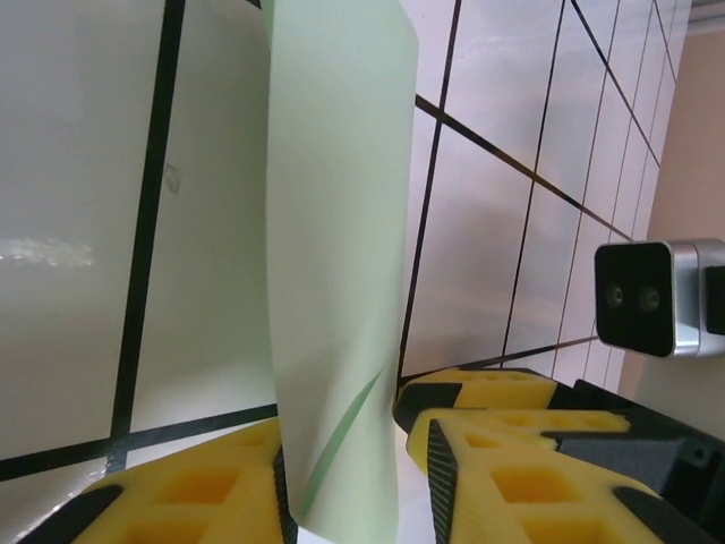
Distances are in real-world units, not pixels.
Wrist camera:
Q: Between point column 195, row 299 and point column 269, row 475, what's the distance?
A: Just about 47 millimeters.
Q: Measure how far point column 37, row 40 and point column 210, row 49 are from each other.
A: I'd say 31 millimeters.
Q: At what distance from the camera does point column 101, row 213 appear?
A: Roughly 83 millimeters.
